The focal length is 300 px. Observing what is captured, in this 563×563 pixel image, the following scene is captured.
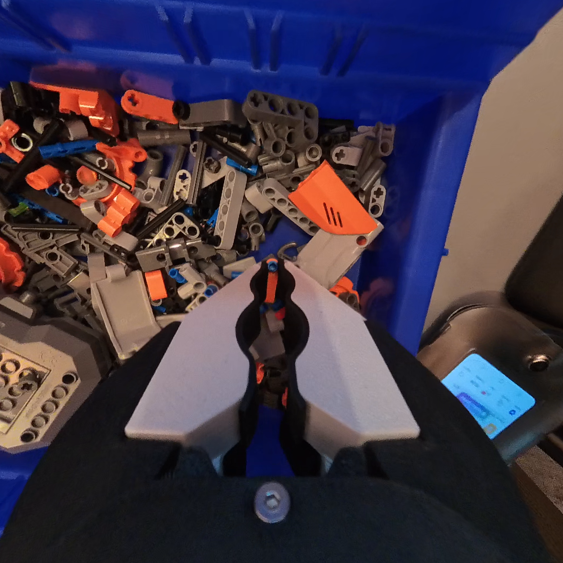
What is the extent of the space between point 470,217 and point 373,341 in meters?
0.132

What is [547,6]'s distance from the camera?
7.3cm

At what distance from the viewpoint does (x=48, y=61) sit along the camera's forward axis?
0.110 meters

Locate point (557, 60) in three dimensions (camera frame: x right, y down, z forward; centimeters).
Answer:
(13.6, -10.8, 15.7)

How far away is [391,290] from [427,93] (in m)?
0.078

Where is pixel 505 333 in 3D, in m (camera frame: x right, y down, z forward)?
(0.131, 0.031, 0.177)

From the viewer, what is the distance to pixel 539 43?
154 mm

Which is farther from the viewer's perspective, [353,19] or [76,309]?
[76,309]

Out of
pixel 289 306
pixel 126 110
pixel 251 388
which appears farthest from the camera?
pixel 126 110

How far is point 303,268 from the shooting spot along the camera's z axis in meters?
0.156

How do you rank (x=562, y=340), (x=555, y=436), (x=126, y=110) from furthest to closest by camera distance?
1. (x=555, y=436)
2. (x=562, y=340)
3. (x=126, y=110)

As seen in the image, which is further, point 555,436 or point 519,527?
point 555,436

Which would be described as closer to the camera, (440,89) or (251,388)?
(251,388)

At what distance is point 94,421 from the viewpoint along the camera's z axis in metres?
0.063

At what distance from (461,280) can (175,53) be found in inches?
7.26

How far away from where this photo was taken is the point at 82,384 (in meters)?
0.142

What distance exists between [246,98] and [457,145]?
86 millimetres

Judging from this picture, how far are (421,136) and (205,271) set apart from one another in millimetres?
116

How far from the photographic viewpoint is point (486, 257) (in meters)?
0.183

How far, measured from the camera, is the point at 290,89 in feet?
0.391

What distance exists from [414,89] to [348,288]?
0.091 m

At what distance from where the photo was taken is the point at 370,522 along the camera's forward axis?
45mm

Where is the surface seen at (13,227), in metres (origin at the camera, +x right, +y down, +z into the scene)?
(-0.133, -0.026, 0.146)
